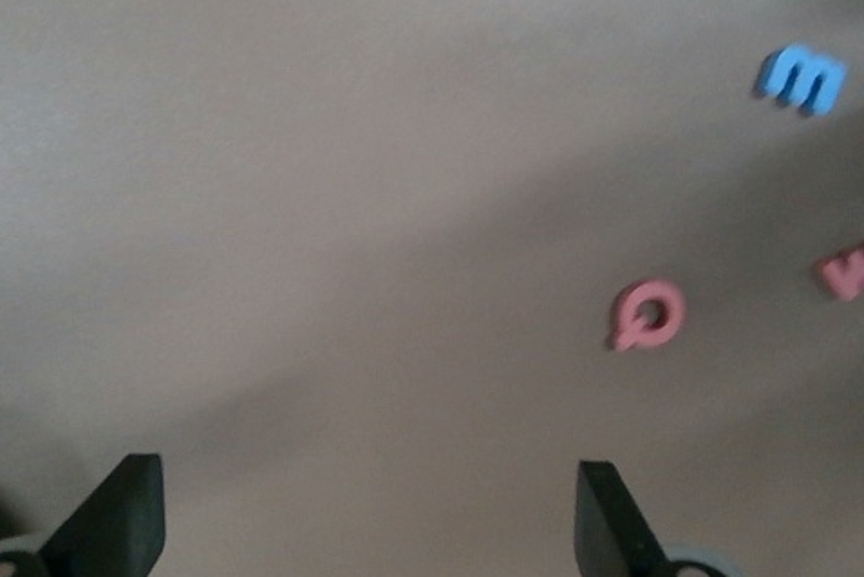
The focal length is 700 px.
The pink letter at (633, 331) closer than 20 inches to the fingertips? True or false? true
Determine whether the red W-shaped letter at (854, 272) is within 30 inches of the end-effector fingertips. True or false? true
